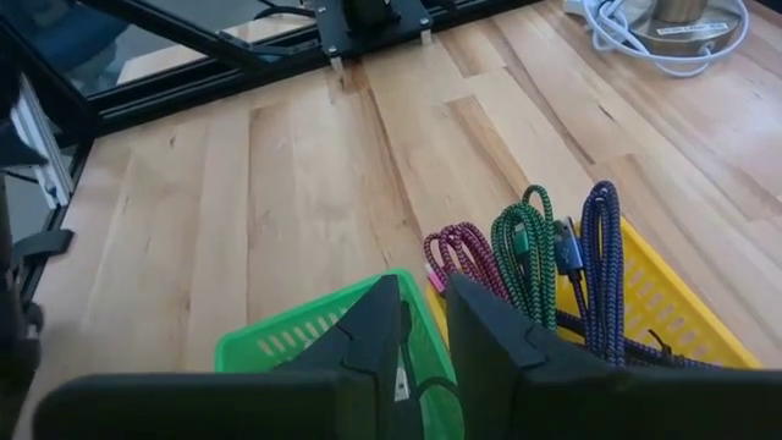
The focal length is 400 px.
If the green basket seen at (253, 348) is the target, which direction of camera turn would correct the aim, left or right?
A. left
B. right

A. left

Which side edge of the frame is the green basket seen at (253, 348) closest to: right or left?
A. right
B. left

B. left

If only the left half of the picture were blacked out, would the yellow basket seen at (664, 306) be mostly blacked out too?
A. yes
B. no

B. no

